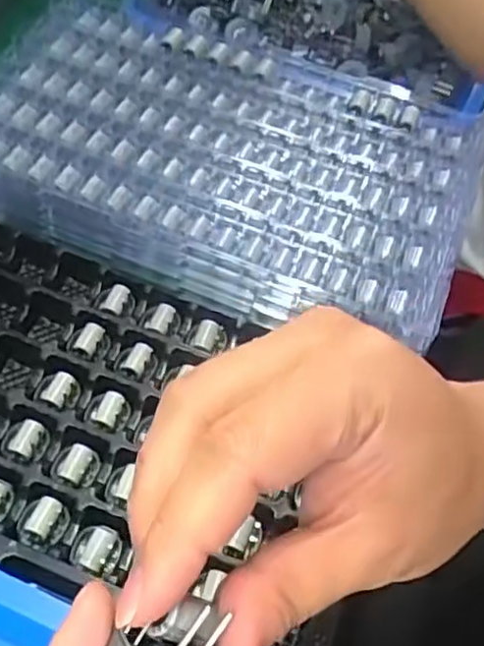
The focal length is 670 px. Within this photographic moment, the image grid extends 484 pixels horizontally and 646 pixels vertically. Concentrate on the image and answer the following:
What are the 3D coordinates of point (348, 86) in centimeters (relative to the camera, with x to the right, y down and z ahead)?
(8.4, -18.7, 55.8)

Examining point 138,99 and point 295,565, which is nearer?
point 295,565

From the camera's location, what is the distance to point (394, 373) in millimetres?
180

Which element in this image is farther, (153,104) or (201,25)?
(201,25)

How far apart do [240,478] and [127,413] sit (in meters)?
0.245

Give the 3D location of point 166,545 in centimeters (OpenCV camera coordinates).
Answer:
(-1.8, 5.4, 16.0)

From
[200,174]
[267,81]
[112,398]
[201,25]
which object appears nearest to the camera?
[112,398]

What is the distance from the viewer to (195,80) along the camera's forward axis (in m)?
0.539

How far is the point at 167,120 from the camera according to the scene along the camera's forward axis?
0.527 meters

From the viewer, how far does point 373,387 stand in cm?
17.5

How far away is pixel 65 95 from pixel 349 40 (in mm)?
255

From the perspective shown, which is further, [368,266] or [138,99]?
[138,99]

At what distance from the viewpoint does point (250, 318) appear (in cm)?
43.7

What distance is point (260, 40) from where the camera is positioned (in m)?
0.594

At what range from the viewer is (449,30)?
24.33 inches

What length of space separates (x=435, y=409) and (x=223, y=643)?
0.088 metres

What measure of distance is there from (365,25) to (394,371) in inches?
20.27

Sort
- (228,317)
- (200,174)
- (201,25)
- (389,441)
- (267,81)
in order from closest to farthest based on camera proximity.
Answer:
(389,441)
(228,317)
(200,174)
(267,81)
(201,25)

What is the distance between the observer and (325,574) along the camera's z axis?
0.595 feet

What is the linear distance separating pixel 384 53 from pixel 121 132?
10.26 inches

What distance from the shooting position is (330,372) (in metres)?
0.177

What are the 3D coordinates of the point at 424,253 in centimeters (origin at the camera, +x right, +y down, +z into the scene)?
(12.1, -4.5, 45.8)
